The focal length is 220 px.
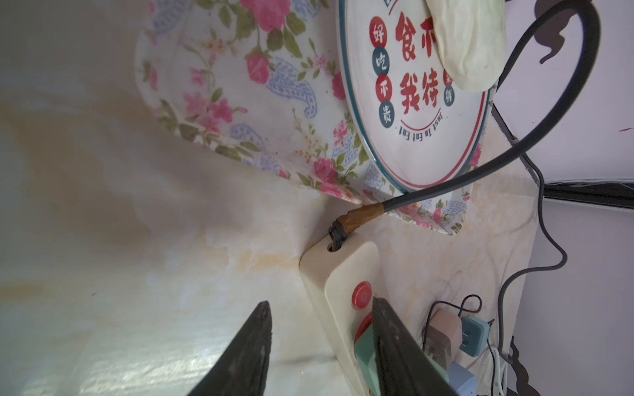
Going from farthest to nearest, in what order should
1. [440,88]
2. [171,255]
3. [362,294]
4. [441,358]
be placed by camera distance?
[441,358] > [440,88] > [362,294] > [171,255]

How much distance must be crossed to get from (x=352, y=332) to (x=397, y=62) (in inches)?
7.16

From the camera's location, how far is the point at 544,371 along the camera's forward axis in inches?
21.28

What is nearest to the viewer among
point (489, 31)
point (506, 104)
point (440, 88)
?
point (489, 31)

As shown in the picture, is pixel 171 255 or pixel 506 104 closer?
pixel 171 255

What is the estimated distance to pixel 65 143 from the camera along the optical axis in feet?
0.263

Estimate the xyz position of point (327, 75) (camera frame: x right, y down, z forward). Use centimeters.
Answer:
(0.5, -6.7, 13.7)

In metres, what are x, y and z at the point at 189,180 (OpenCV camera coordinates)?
(-0.061, -0.005, 0.104)

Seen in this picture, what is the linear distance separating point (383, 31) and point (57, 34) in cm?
16.3

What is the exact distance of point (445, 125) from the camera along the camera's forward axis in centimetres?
21.9

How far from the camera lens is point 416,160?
7.57 inches

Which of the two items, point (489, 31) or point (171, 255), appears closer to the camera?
point (171, 255)

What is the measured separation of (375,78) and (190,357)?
192mm

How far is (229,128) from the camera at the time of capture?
10.9 cm

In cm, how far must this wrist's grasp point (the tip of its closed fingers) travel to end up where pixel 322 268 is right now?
3.9

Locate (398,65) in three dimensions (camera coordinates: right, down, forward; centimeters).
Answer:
(6.0, -8.9, 16.7)

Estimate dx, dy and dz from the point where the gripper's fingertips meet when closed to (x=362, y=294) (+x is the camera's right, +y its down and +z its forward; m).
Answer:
(0.028, 0.011, 0.046)

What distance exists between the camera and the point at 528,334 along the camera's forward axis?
1.882ft

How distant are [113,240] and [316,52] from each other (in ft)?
0.436

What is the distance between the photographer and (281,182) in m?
0.132

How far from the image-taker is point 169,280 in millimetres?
105

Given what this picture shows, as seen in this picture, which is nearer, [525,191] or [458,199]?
[458,199]

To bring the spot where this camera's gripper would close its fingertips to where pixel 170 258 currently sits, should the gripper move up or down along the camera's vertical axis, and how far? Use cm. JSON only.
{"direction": "up", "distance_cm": 2.1}

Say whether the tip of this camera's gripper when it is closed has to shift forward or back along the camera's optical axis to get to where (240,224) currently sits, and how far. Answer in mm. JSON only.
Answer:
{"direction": "forward", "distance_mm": 26}

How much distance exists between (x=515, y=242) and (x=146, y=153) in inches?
24.15

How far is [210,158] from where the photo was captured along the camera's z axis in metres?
0.108

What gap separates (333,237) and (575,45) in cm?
33.7
